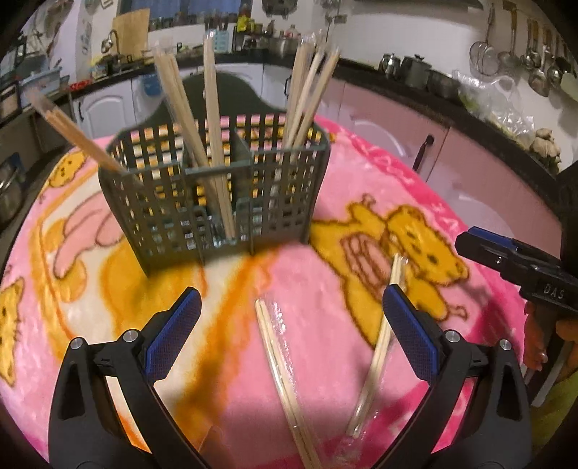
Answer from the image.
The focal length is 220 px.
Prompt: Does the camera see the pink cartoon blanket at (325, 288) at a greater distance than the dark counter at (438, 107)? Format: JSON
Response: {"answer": false}

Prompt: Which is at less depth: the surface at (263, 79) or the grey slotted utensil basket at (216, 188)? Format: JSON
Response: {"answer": "grey slotted utensil basket at (216, 188)"}

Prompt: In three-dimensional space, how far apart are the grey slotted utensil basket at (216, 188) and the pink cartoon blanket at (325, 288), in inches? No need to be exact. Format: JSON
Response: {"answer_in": 5}

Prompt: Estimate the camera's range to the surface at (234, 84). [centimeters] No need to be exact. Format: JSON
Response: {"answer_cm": 17}

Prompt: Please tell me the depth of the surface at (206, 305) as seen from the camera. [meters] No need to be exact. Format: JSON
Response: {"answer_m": 0.17}

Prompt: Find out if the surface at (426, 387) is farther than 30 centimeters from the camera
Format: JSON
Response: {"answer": false}

